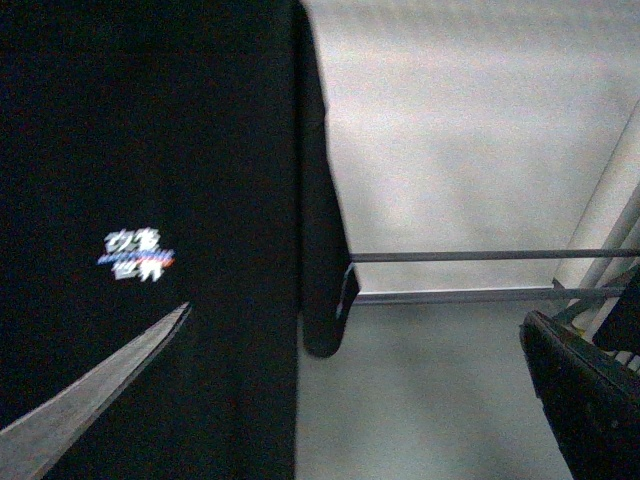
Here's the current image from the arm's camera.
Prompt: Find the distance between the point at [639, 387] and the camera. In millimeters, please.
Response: It's 72mm away.

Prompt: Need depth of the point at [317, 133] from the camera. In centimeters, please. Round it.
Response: The point at [317, 133] sits about 32cm away.

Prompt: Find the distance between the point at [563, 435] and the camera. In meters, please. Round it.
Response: Looks like 0.08m.

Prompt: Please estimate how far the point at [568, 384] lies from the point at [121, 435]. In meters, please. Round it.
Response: Best guess: 0.09m.

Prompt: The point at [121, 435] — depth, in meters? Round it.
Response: About 0.07m.

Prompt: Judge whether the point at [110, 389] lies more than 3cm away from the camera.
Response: Yes.

